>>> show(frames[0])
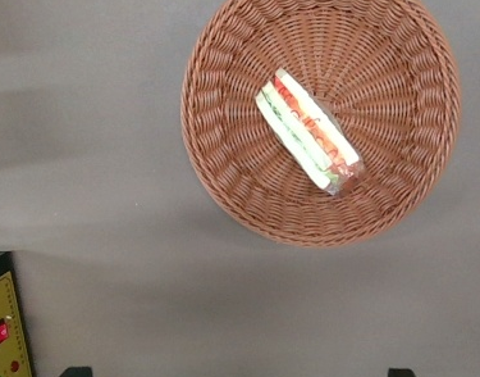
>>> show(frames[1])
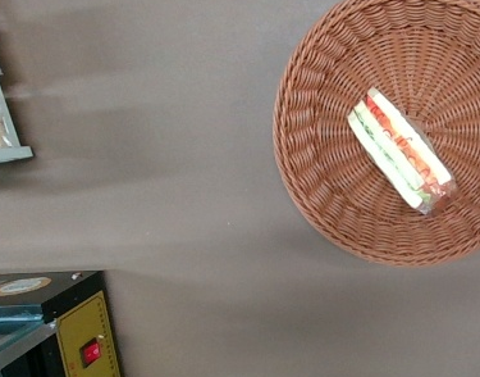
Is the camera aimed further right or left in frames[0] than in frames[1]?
Right.
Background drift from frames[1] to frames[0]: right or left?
Left.
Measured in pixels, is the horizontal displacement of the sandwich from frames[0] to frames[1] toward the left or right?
Right.
